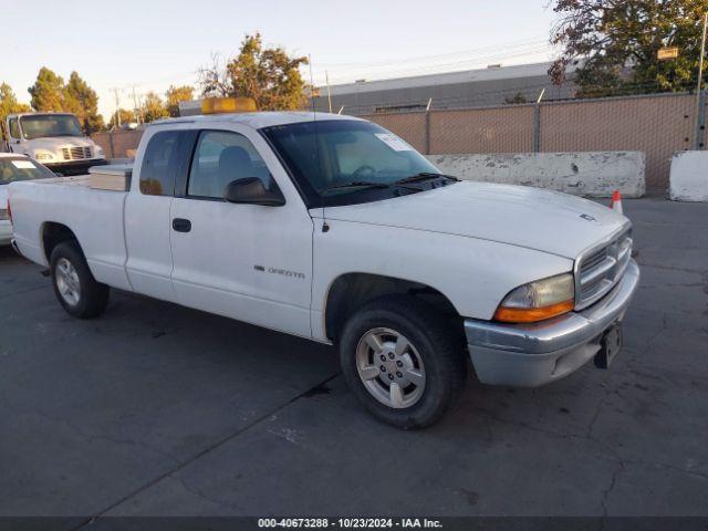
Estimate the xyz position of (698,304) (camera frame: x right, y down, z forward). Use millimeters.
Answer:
(3140, 358, 5598)

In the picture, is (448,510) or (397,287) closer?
(448,510)

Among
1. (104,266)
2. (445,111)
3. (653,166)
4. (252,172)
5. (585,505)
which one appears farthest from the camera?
(445,111)

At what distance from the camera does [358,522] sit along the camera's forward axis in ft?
9.36

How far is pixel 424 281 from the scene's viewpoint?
3301 mm

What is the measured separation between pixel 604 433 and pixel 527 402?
548mm

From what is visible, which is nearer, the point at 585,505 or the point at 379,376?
the point at 585,505

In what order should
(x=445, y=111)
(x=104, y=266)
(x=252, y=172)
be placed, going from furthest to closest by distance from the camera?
(x=445, y=111) > (x=104, y=266) > (x=252, y=172)

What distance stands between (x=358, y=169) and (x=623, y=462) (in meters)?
2.42

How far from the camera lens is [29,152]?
18188 millimetres

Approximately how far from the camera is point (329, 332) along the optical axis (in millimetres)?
3934

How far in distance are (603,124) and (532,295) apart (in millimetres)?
14058

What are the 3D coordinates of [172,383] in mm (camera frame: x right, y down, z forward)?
(-1324, 857, 4469)

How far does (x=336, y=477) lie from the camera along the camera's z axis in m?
3.21

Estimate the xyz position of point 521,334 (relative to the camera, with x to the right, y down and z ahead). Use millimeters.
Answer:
(834, 344, 3057)

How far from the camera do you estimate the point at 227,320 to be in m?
5.89

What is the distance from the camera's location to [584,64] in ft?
74.1

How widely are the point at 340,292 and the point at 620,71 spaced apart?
72.5ft

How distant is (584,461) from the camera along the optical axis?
325 centimetres

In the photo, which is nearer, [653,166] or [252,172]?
[252,172]

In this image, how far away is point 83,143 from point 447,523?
1914cm

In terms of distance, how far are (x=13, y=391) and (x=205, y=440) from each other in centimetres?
178

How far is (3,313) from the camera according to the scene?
638 cm
